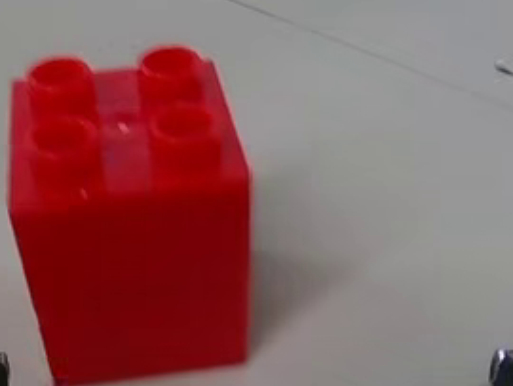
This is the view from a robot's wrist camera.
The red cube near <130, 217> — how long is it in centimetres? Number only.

4.5

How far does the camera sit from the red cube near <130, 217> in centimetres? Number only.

9.2

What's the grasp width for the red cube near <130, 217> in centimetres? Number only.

2.9

